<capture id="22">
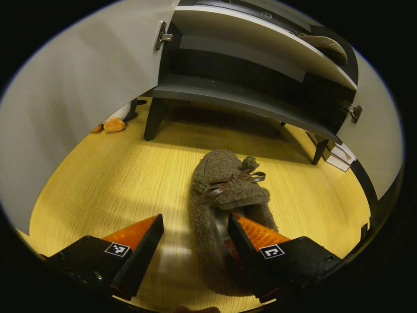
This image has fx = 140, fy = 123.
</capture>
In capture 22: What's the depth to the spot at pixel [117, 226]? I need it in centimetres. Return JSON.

{"value_cm": 14.0}

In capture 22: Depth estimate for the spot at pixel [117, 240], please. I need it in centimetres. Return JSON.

{"value_cm": 7.2}

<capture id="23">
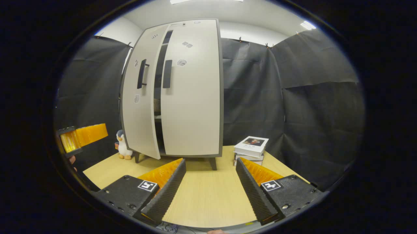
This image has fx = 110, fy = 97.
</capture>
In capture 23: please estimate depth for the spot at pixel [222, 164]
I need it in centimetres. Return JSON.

{"value_cm": 55.8}

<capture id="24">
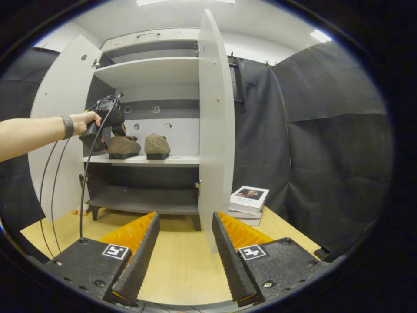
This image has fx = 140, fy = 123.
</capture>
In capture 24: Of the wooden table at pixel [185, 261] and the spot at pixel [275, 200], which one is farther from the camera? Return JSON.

{"value": "spot at pixel [275, 200]"}

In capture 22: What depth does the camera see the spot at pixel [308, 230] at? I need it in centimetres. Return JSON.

{"value_cm": 19.0}

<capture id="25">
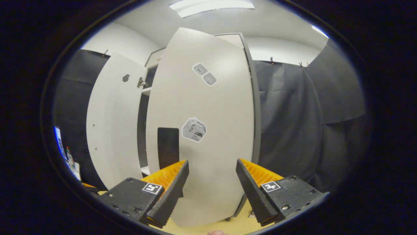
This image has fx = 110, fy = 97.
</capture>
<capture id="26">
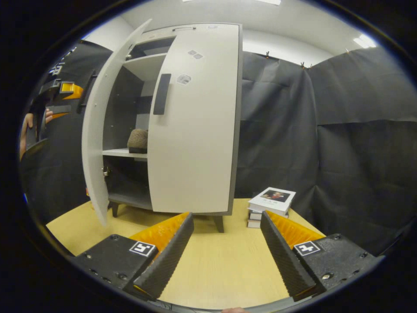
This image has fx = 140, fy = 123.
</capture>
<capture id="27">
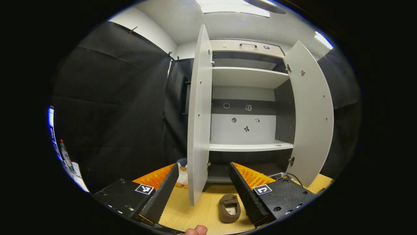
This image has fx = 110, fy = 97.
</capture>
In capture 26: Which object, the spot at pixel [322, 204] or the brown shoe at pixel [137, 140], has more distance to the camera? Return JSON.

{"value": "spot at pixel [322, 204]"}

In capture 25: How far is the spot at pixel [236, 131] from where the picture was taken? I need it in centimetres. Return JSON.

{"value_cm": 25.8}

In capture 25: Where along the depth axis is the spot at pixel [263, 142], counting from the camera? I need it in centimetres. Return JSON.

{"value_cm": 67.8}

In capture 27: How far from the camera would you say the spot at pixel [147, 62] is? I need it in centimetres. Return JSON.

{"value_cm": 65.4}

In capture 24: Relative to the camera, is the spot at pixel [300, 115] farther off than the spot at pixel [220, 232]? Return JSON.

{"value": true}

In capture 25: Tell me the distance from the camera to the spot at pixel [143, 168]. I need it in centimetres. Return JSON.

{"value_cm": 40.3}

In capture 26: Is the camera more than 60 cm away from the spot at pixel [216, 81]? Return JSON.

{"value": false}

